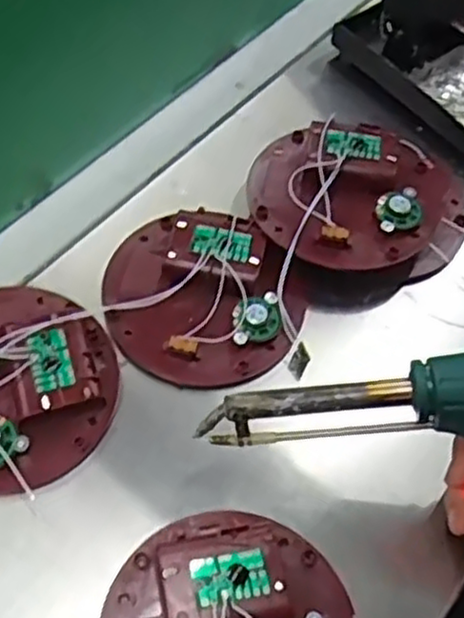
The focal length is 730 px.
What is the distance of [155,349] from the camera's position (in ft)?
1.400

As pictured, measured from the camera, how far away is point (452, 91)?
1.824 ft

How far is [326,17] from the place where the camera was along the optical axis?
62.4cm

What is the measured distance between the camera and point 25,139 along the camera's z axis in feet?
3.082

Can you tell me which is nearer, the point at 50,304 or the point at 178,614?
the point at 178,614

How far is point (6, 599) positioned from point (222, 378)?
161 mm

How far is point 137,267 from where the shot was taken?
45.8 cm

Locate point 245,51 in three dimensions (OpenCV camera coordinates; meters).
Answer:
(0.010, -0.202, 0.573)

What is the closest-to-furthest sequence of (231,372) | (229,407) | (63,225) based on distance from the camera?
1. (229,407)
2. (231,372)
3. (63,225)

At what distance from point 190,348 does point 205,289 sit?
41 millimetres

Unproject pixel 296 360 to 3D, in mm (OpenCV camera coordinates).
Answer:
(38, 30, 431)

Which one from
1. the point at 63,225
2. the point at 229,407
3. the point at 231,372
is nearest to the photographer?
the point at 229,407

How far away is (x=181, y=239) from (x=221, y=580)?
0.663 ft

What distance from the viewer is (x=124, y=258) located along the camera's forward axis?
465mm

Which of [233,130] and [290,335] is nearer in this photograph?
[290,335]

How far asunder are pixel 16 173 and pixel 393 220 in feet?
2.135

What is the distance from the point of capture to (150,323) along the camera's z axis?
0.434 m

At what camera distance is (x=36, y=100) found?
90.0cm

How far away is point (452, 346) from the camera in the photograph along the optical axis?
489 mm

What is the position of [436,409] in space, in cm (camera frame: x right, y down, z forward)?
(8.8, 4.3, 31.9)

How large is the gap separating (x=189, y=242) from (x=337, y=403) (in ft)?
0.543

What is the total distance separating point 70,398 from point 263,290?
5.24 inches

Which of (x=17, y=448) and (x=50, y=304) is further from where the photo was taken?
(x=50, y=304)
